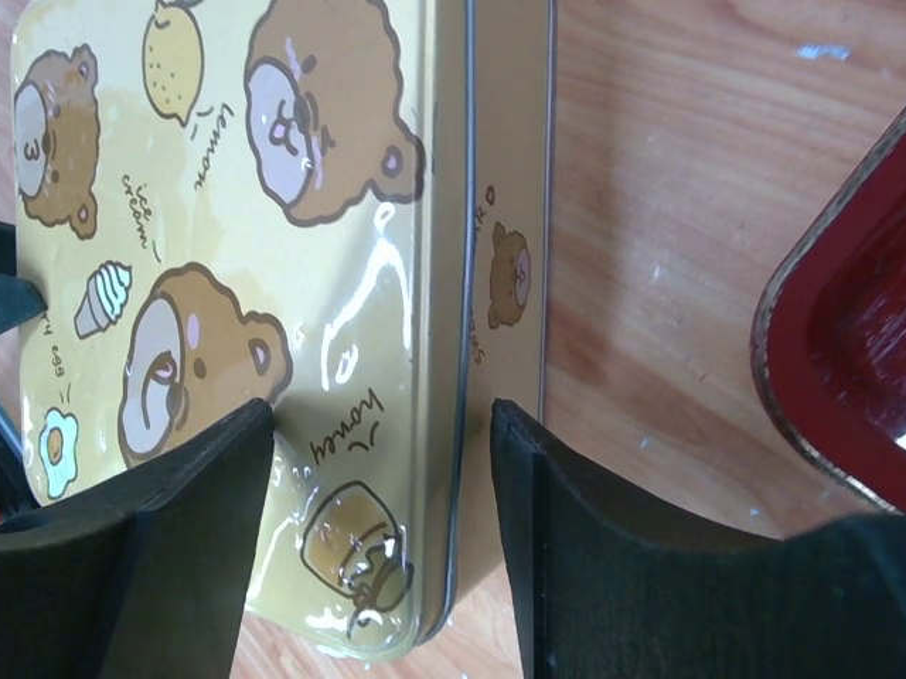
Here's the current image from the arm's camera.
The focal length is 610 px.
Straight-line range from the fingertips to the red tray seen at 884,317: 4.4 inches.
